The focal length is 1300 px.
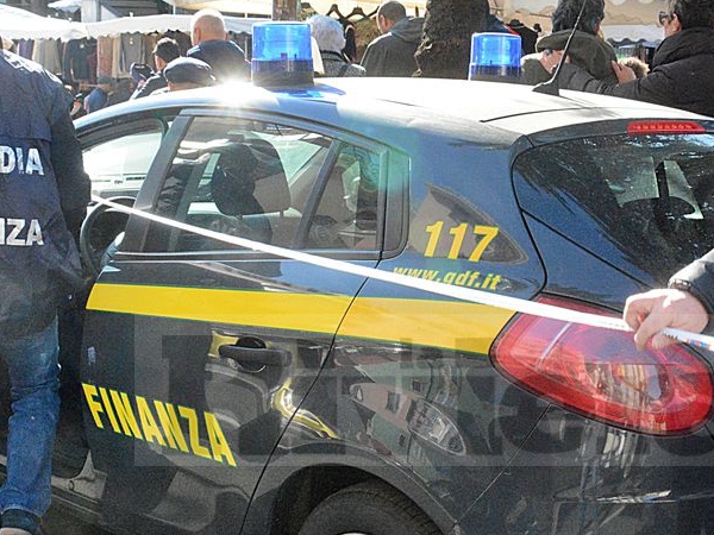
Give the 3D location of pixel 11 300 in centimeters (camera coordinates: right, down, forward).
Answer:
(-101, 10, 398)

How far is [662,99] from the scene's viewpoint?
6.07 metres

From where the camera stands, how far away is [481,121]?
3.24m

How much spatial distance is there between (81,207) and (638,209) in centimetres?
189

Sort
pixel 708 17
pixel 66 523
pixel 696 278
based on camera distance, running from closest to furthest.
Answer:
pixel 696 278
pixel 66 523
pixel 708 17

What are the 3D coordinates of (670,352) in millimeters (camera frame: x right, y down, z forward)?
(658, 177, 2688)

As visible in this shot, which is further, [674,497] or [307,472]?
[307,472]

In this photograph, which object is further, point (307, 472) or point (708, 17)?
point (708, 17)

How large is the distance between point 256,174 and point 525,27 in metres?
10.1

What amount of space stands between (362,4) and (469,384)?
13298mm

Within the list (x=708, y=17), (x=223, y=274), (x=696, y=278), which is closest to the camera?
(x=696, y=278)

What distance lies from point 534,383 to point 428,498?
0.39 m

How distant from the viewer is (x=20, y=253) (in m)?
4.00

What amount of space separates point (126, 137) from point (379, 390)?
5.49ft

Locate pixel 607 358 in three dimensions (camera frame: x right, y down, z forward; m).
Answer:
(0.52, 0.19, 2.69)

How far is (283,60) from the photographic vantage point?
13.3ft

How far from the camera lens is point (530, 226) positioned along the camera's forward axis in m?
2.98

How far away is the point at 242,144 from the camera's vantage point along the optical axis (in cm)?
377

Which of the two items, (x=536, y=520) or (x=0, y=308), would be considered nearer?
(x=536, y=520)

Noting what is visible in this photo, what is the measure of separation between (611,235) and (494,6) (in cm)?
917

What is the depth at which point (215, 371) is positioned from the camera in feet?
11.4

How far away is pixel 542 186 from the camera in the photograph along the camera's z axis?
3.07m

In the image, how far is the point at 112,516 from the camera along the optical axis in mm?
3969
